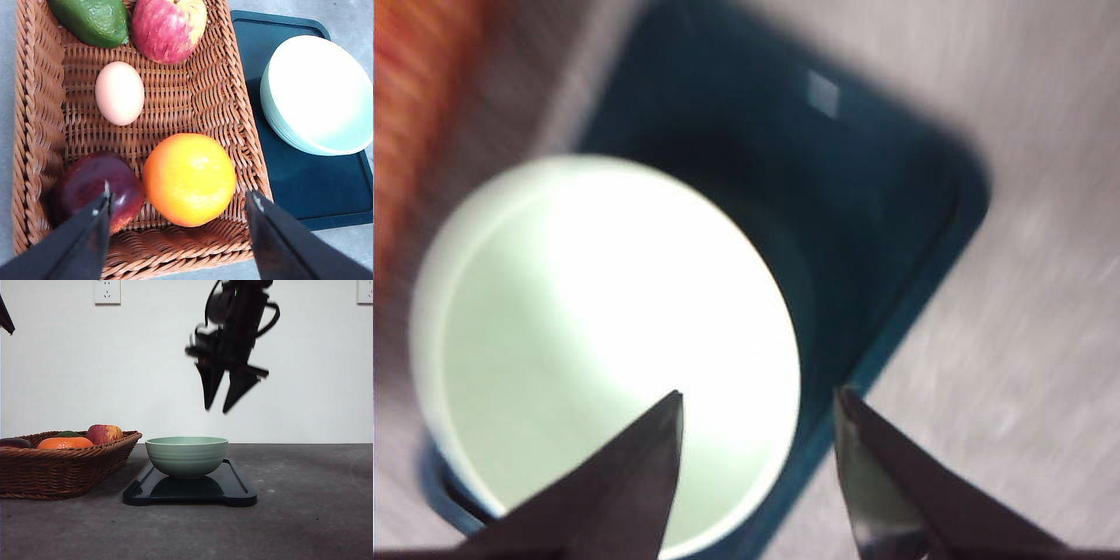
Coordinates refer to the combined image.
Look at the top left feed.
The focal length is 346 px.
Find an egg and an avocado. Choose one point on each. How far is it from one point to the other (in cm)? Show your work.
Egg: pixel (119, 93), depth ≈ 29.9 cm
Avocado: pixel (87, 5), depth ≈ 30.6 cm
Offset across the image ≈ 8.3 cm
Depth offset = 30.6 - 29.9 = 0.7 cm
Straight-line distance = √(offset across the image² + depth offset²) = √(8.3² + 0.7²) = 8.3 cm
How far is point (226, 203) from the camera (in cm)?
28.0
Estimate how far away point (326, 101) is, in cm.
42.8
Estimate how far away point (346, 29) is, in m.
0.517
